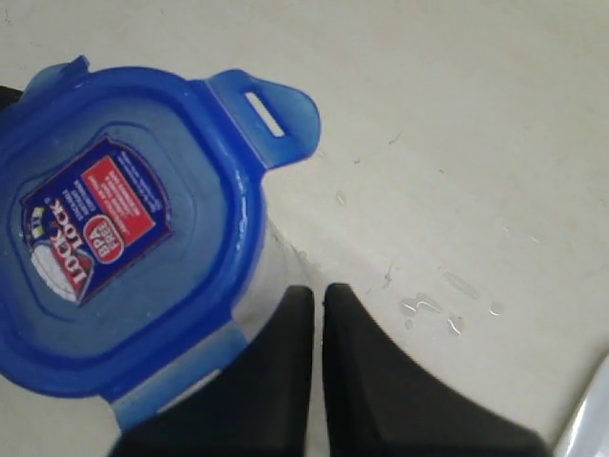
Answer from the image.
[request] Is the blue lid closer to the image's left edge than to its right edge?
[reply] yes
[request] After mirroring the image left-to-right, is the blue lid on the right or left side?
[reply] right
